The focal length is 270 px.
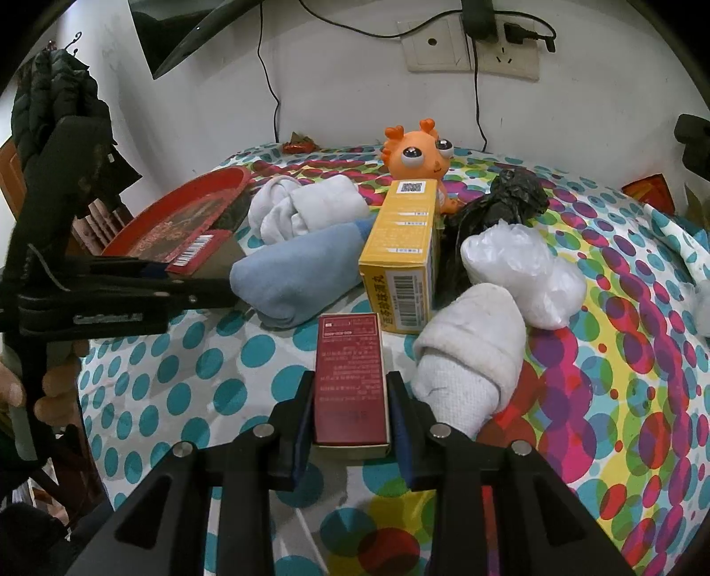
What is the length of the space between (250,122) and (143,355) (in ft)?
1.671

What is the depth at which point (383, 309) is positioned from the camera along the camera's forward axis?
138 mm

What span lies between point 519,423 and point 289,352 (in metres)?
0.130

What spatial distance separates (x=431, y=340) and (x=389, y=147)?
0.497 ft

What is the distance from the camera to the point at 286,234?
0.197 meters

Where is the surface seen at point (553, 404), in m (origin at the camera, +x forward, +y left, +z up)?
(0.099, -0.099, -0.048)

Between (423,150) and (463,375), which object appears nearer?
(463,375)

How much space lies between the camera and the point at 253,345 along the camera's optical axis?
0.546ft

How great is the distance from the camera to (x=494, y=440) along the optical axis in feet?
0.325

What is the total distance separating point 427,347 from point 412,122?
0.347 metres

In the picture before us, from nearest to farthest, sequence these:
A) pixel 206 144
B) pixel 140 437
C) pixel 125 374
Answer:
pixel 140 437 → pixel 125 374 → pixel 206 144

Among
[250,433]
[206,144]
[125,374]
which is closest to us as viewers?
[250,433]

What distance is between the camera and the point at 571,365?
0.107 metres

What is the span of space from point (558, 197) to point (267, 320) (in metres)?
0.293

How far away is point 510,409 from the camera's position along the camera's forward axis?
105 mm

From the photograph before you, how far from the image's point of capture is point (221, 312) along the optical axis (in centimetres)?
19.5

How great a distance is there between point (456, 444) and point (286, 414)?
5.6 cm

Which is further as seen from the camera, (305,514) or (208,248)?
(208,248)

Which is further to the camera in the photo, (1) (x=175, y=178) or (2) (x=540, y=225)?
(1) (x=175, y=178)

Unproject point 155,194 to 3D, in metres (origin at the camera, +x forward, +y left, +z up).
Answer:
(1.037, 0.992, 0.569)

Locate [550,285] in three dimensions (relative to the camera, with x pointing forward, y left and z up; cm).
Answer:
(10.4, -9.6, 1.0)

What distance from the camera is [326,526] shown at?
90 millimetres

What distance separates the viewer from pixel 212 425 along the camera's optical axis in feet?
0.440
